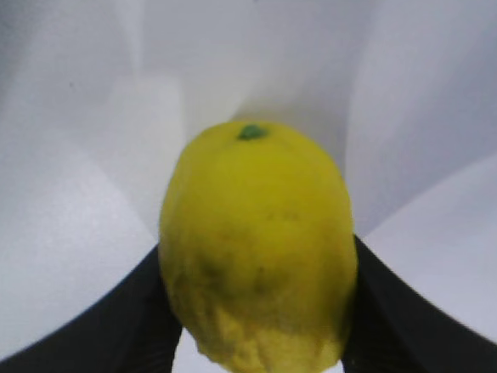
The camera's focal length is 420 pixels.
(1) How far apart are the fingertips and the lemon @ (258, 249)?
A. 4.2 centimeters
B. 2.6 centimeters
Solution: A. 4.2 centimeters
